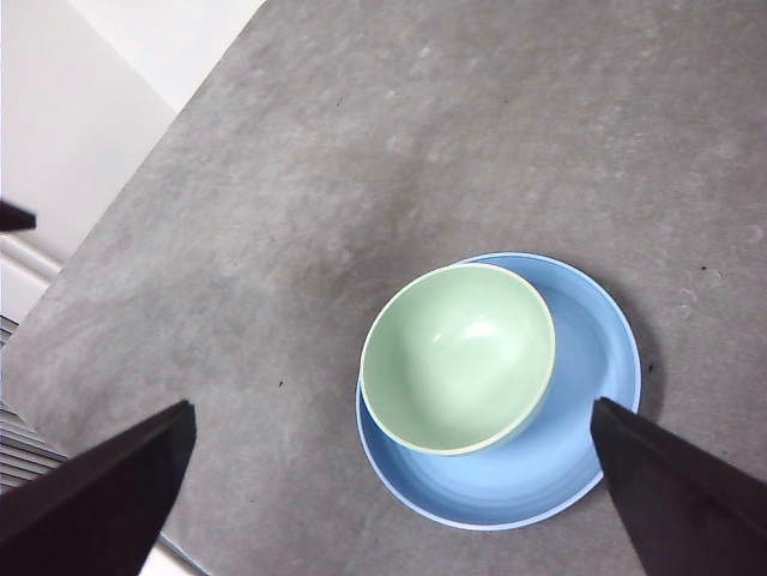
Prompt: The green bowl @ (459, 357) sits on which side of the fingers, left or right?
Response: right

Prompt: Project the fingertip-to-green bowl @ (459, 357) vector onto the approach axis: how long is it (cm)? Roughly is fine.
Response: 26 centimetres

